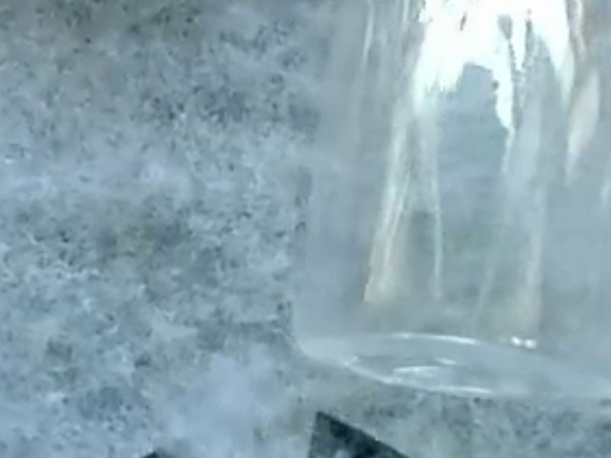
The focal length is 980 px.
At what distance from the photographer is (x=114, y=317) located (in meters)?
0.145

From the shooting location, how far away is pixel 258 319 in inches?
5.68

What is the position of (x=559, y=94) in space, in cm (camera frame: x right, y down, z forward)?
(3.8, -2.0, 15.1)

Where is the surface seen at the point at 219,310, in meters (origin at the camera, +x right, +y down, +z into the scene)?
(-0.013, 0.012, 0.145)

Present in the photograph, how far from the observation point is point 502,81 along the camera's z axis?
152mm

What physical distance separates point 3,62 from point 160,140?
2.8cm

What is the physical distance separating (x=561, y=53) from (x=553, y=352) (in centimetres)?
4.5

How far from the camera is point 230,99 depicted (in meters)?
0.152

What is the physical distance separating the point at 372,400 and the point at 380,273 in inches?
0.74

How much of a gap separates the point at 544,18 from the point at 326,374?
0.063m

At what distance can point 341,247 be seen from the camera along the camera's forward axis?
146 millimetres

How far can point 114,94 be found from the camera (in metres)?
0.153

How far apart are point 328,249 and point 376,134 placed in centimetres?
1.9

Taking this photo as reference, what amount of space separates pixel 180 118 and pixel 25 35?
0.093ft

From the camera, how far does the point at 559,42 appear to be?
0.502 feet

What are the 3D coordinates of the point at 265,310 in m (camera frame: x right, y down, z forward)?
(-0.006, 0.012, 0.144)

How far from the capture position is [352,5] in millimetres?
155

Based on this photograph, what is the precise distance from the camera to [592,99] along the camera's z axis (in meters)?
0.151
